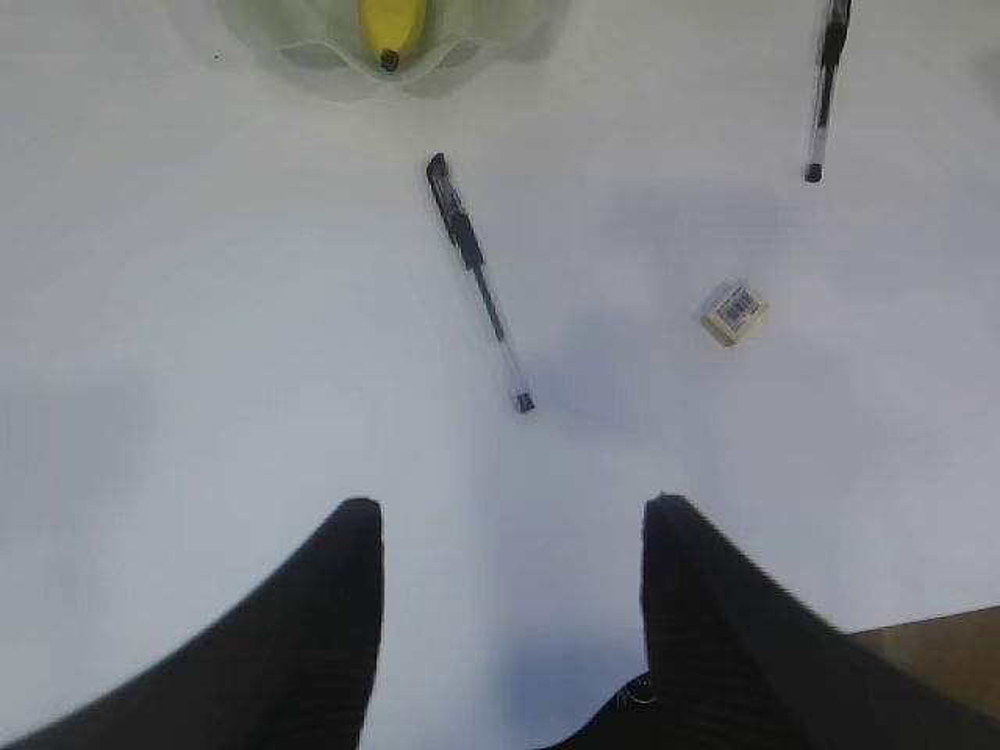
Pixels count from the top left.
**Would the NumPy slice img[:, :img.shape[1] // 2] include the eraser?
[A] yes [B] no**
[B]

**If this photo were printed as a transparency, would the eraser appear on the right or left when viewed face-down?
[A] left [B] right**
[A]

